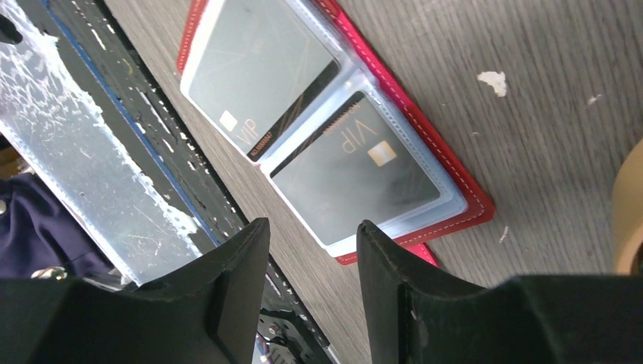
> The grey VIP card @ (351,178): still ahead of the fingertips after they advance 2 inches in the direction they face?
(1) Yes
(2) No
(2)
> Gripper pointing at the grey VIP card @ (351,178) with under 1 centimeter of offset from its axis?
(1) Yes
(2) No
(2)
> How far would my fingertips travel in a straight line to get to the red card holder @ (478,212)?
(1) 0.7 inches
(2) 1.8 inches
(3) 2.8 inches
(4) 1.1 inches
(3)
